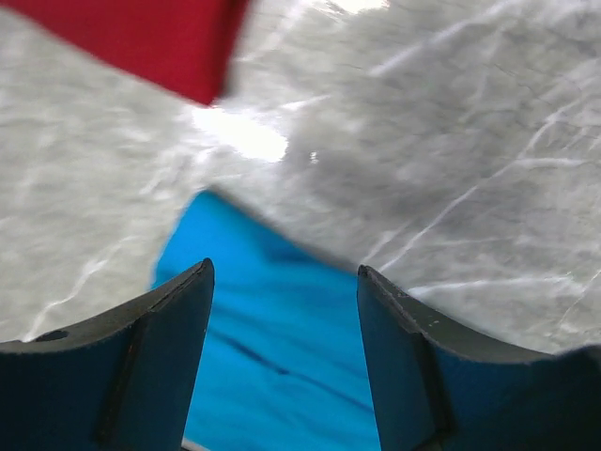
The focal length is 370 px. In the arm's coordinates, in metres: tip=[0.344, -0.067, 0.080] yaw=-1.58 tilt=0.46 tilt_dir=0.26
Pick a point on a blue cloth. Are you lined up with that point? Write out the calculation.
Blue cloth: pixel (283, 384)
Spot straight below the gripper: (306, 208)
Offset right in the image: about -0.016 m
Offset up in the image: about -0.143 m
Image right, in the arm's axes = (cos(yaw), sin(yaw)) = (cos(-1.58), sin(-1.58)) = (-0.009, -1.000)
Image up, in the arm's axes = (-sin(yaw), cos(yaw)) = (1.000, -0.009)
Move = offset right * image right + offset up * image up = -0.016 * (-0.009, -1.000) + (-0.143) * (1.000, -0.009) = (-0.143, 0.017) m
New position = tip + move = (0.344, -0.067) + (-0.143, 0.017) = (0.201, -0.050) m
Length of the move = sqrt((-0.143)^2 + 0.017^2) = 0.144 m
Lined up (within 0.02 m)? 0.144 >= 0.02, so no
